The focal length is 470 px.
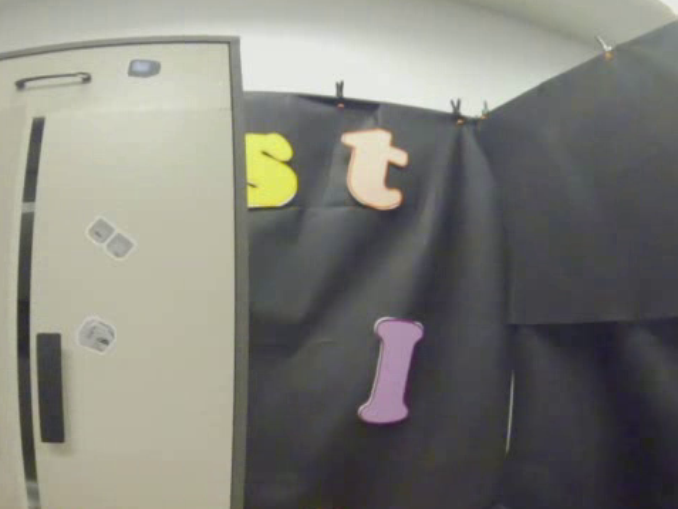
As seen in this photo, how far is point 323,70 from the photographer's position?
1.366 m

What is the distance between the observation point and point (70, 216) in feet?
1.548

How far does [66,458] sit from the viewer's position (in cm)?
41.3

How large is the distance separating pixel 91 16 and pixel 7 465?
1.738 m

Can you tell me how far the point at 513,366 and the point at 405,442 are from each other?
1.296 ft

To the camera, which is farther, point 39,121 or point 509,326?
point 509,326

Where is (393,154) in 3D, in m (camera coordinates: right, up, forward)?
(0.169, 0.324, 1.279)

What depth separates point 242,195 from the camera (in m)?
0.567

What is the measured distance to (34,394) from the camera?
1.364 feet

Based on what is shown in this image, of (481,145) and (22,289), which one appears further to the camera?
(481,145)

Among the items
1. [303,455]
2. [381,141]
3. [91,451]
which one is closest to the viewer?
[91,451]

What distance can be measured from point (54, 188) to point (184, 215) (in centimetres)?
16.6

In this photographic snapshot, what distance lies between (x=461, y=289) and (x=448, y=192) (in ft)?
0.988

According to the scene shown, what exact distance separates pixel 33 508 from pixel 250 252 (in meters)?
0.825

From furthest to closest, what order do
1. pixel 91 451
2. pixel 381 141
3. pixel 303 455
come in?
pixel 381 141, pixel 303 455, pixel 91 451

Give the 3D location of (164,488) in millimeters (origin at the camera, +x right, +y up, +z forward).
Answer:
(-201, -325, 458)

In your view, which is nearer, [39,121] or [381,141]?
[39,121]

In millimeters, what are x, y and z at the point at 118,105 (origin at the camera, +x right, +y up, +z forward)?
(-276, 247, 546)

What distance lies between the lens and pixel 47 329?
0.433 metres

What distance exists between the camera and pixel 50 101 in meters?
0.517

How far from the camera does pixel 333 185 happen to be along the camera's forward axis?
3.999 ft

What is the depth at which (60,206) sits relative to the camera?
0.470 m

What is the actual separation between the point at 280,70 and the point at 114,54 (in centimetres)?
83.8
